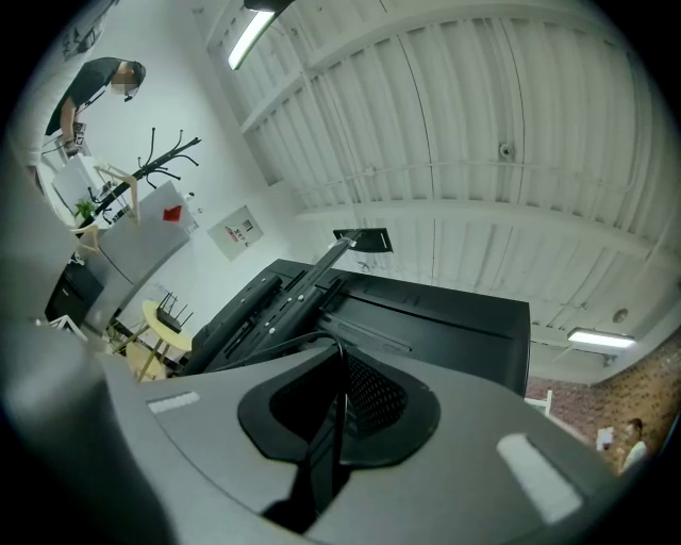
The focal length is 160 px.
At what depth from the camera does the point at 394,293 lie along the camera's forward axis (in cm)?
43.5

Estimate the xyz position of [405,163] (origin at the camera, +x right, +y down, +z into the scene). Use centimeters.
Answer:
(56.2, -94.3, 122.1)

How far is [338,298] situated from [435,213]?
126.1 cm

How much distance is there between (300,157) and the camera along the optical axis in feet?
5.805

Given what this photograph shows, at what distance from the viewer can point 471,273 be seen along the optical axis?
154.2 cm

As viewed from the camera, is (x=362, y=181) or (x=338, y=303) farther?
(x=362, y=181)

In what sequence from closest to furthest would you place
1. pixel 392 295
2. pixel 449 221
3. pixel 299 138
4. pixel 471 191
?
pixel 392 295, pixel 471 191, pixel 449 221, pixel 299 138

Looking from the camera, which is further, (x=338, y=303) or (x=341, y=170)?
(x=341, y=170)

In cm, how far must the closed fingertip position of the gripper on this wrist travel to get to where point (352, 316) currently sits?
31.6

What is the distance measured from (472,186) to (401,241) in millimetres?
975

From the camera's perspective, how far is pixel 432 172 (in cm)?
114.8

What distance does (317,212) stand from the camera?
2.131 meters

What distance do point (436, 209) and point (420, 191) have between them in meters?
0.253

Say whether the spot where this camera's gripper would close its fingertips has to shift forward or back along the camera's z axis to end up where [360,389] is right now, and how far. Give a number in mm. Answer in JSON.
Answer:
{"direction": "back", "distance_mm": 23}

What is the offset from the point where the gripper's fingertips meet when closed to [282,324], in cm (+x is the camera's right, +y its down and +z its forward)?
(-11.2, 5.5, 19.3)

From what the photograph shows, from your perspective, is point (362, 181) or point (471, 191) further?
point (362, 181)

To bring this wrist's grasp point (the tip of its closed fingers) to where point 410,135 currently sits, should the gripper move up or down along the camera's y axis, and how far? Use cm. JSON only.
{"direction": "up", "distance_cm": 114.7}

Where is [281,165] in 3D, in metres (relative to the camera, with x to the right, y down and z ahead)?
(-0.896, -1.529, 2.036)

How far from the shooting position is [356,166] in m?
1.496

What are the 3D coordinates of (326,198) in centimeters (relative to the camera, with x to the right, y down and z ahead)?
(-22.3, -96.7, 207.1)

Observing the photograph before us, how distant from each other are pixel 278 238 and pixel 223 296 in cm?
109.8

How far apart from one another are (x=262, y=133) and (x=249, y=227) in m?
1.397

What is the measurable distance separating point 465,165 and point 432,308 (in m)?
1.318

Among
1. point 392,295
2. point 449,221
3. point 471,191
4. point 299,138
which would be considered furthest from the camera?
point 299,138

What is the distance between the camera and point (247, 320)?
0.428 metres

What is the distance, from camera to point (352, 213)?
1778mm

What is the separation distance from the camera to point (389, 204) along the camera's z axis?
1.527 metres
